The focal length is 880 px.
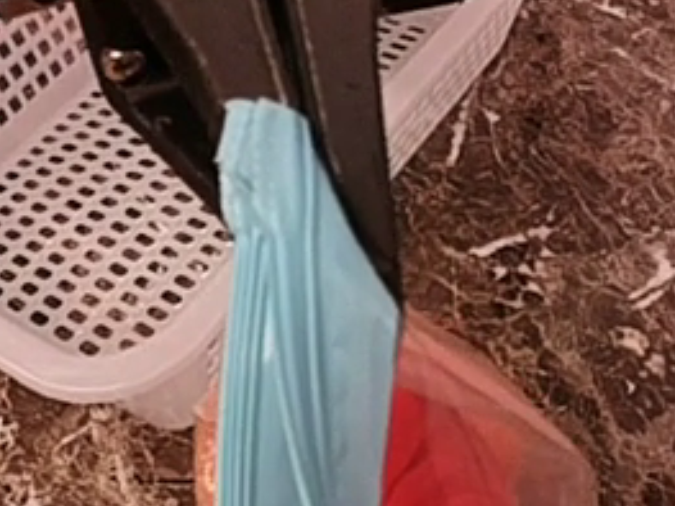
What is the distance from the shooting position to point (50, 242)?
0.40m

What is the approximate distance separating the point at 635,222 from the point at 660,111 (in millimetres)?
82

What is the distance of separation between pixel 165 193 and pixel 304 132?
0.33 meters

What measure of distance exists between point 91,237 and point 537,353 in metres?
0.21

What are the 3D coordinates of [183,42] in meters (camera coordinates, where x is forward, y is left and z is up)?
(0.092, 0.017, 0.023)

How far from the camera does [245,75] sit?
91 mm

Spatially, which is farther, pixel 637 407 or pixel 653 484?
pixel 637 407

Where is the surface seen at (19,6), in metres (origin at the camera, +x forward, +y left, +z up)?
(0.143, 0.056, 0.043)

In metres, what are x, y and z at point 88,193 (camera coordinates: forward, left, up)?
(0.420, 0.122, 0.030)

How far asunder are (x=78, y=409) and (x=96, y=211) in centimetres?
10.3

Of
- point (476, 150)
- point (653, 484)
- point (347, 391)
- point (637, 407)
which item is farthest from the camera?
point (476, 150)

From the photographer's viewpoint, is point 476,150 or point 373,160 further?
point 476,150

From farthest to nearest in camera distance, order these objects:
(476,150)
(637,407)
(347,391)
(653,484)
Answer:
(476,150)
(637,407)
(653,484)
(347,391)

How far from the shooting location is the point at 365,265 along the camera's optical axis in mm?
90

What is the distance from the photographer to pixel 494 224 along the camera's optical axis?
390 millimetres

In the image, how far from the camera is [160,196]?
40.9cm

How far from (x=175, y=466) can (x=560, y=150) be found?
233 mm

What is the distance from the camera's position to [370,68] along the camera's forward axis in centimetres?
9.4

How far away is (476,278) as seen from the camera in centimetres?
37.1

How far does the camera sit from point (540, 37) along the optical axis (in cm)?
47.5

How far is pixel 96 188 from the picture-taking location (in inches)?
16.41
